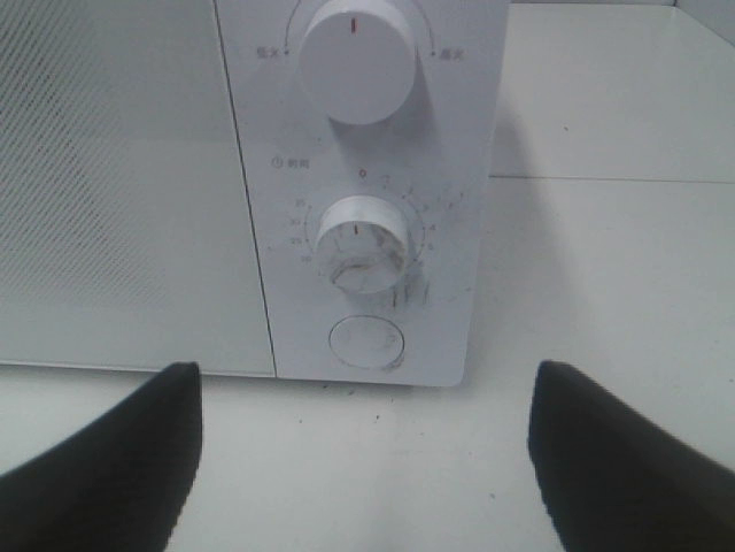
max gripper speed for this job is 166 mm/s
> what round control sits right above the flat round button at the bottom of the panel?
knob
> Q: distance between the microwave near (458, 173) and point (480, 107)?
Somewhere around 2.6 cm.
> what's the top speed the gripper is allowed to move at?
166 mm/s
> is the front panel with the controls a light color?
yes, it's white
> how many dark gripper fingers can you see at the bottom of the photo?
two
